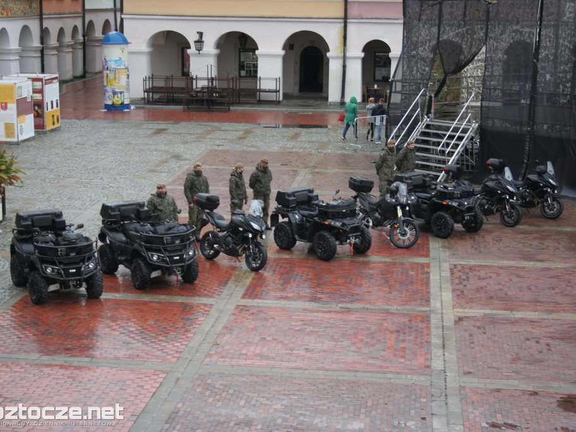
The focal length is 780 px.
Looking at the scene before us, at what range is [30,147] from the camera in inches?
950

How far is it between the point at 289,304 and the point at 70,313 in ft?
10.3

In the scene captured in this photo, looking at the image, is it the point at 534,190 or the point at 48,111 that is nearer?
the point at 534,190

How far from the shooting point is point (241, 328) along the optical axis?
1067cm

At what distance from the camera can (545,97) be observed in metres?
18.9

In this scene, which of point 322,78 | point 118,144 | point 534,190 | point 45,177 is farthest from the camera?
point 322,78

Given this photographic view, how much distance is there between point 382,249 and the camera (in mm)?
14376

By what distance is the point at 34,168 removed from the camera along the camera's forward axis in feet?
69.4

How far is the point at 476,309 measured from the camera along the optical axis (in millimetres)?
11417

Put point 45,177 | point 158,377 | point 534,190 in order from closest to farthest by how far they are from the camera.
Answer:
1. point 158,377
2. point 534,190
3. point 45,177

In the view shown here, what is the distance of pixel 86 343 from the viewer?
1004 centimetres

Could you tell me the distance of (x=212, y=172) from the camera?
20.8m

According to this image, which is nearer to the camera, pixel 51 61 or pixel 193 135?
pixel 193 135

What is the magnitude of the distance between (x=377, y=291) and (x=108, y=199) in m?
7.82

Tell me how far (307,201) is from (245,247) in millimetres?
1870

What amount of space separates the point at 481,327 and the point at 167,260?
184 inches

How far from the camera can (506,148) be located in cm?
1983

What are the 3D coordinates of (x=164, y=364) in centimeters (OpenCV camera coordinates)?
(-150, 180, 950)

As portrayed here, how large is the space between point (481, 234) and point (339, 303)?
4974 millimetres

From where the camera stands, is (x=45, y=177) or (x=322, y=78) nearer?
(x=45, y=177)

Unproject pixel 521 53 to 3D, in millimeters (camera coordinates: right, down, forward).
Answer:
(5788, -4035, 19346)

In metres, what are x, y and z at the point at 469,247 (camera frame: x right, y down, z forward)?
(3.40, 0.59, 14.57)

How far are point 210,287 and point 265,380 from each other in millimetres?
3418
